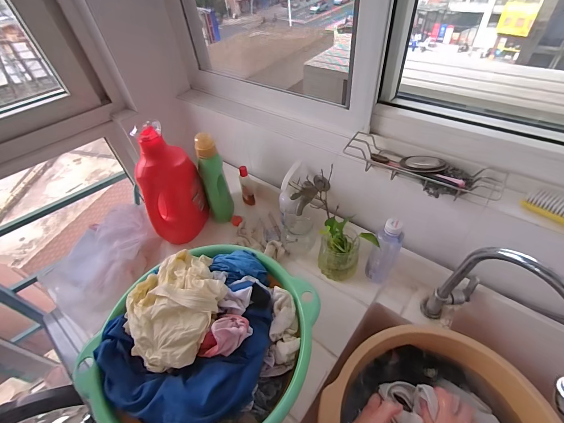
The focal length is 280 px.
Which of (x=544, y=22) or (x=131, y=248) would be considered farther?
(x=544, y=22)

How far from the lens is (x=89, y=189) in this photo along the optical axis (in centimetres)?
119.8

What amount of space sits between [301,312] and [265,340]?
0.269 feet

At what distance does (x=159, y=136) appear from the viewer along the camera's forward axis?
652 mm

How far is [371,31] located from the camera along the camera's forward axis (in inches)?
19.83

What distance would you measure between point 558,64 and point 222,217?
1.32 meters

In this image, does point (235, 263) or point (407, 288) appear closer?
point (235, 263)

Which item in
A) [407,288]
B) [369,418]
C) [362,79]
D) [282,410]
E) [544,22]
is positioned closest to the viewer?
[282,410]

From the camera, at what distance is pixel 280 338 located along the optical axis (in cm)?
48.4

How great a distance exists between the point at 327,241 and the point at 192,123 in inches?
26.06

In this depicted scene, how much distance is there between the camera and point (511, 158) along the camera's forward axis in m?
0.54

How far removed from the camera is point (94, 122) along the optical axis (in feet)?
3.03

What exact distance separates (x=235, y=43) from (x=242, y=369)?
138.1 centimetres

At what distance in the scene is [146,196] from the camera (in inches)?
26.49

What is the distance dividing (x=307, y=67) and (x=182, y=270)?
779mm

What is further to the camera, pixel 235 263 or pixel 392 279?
pixel 392 279

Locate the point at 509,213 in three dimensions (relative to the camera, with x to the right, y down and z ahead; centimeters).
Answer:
(40.4, 0.3, 50.3)

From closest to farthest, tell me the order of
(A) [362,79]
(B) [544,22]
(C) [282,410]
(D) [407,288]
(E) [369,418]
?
1. (C) [282,410]
2. (E) [369,418]
3. (A) [362,79]
4. (D) [407,288]
5. (B) [544,22]

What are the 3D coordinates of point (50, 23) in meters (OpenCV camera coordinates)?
(-0.612, -0.500, 0.751)

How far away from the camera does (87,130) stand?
36.20 inches

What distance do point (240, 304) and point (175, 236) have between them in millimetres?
413

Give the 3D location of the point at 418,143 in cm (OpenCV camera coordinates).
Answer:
(29.4, -14.6, 61.0)

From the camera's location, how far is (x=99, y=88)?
0.89 meters
